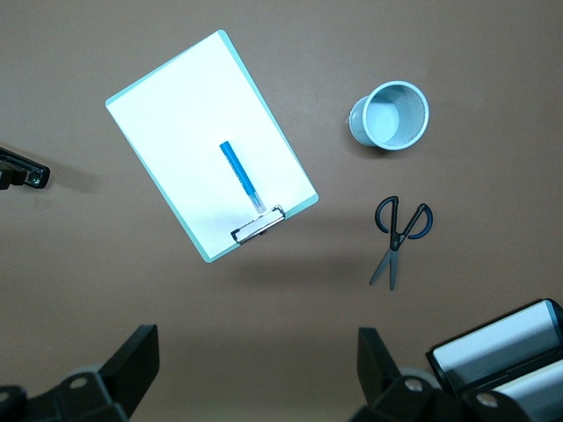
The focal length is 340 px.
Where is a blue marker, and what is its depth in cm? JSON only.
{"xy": [225, 147], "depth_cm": 54.0}
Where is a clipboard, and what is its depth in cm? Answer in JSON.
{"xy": [200, 101], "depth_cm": 54.0}
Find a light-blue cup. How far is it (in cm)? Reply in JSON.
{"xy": [388, 119], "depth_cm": 54.2}
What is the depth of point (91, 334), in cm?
60.3
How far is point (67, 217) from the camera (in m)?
0.568
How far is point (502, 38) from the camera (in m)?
0.533
